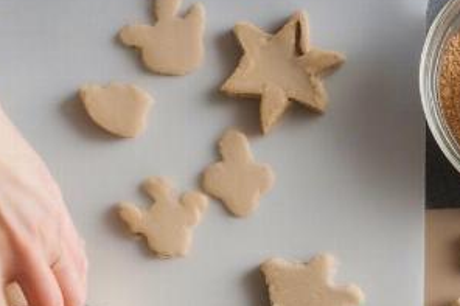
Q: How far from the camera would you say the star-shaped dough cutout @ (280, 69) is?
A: Roughly 36.0 inches from the viewpoint.
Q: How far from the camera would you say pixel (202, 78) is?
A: Roughly 36.3 inches from the viewpoint.
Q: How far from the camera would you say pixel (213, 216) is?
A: Roughly 36.1 inches from the viewpoint.
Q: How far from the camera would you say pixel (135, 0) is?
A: Roughly 36.3 inches from the viewpoint.
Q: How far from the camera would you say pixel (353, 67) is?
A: Roughly 36.2 inches from the viewpoint.
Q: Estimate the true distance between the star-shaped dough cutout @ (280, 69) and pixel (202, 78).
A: Looks like 1.6 inches.
